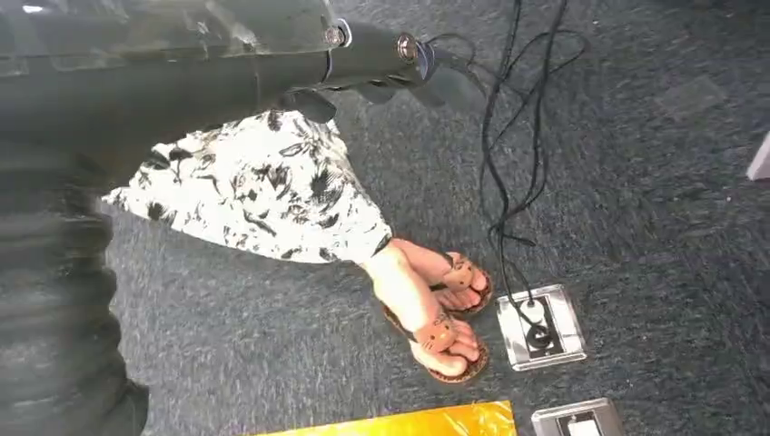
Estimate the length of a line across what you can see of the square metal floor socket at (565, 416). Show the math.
Physical size: about 12.2 cm
Edges: (532, 416), (617, 416)
Apparent size = 617 - 532 = 85 px
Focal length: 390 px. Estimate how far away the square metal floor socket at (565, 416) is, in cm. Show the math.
Depth = focal length * physical size / apparent size = 390 * 12.2 / 85 = 56.0 cm
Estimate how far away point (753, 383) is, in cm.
54.3
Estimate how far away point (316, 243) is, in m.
0.606
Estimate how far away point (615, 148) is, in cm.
71.3
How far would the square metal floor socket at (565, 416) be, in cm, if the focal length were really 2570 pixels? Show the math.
Depth = focal length * physical size / apparent size = 2570 * 12.2 / 85 = 368.9 cm
